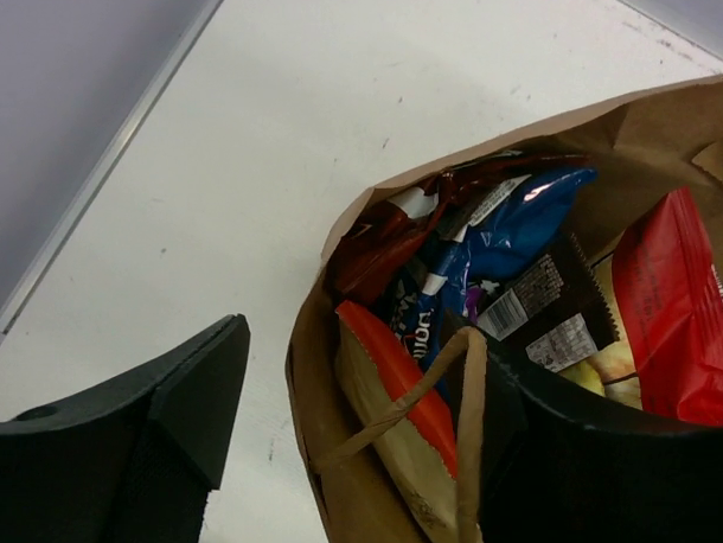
- how far away is the spot at column 18, row 307 from the camera in this shot
A rough figure will do.
- about 42 cm
- The spot at column 480, row 274 is how far from the camera? A rough figure will do.
- about 27 cm
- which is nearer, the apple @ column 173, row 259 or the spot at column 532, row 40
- not in the image
